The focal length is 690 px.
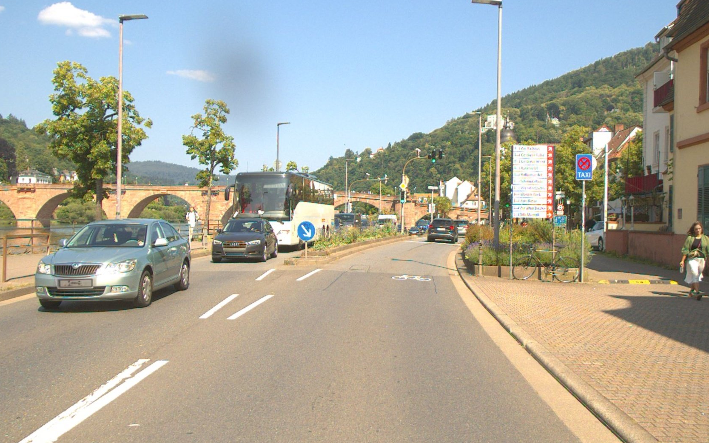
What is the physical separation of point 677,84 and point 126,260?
19.0 meters

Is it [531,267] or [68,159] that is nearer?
[531,267]

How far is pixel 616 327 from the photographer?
9.55 metres

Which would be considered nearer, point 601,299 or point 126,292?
point 126,292

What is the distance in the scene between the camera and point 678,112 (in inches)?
891

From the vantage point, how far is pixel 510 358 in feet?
24.6

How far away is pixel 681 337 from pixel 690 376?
2.54 metres

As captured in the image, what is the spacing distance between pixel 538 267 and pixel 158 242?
1008cm

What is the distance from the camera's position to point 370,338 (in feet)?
28.3

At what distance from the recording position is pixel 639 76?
44.5 metres

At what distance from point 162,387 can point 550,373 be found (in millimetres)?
3739

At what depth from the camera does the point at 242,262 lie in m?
22.2

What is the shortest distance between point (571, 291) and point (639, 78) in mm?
34854

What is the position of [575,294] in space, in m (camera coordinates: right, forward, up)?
(4.42, 13.69, -1.40)

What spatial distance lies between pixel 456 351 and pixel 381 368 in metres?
1.21

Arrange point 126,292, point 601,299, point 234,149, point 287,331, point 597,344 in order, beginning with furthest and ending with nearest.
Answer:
point 234,149 > point 601,299 > point 126,292 > point 287,331 > point 597,344

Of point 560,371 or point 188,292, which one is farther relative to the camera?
point 188,292

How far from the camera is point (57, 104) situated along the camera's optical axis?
24.5m

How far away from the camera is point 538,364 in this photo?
7.22 m

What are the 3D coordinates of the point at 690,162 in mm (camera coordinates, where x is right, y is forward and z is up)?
(10656, 21643, 1788)

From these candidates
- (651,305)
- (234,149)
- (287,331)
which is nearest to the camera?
(287,331)

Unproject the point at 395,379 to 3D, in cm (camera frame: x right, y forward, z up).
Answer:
(39, 652, -143)

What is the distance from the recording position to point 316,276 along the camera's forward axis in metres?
17.2
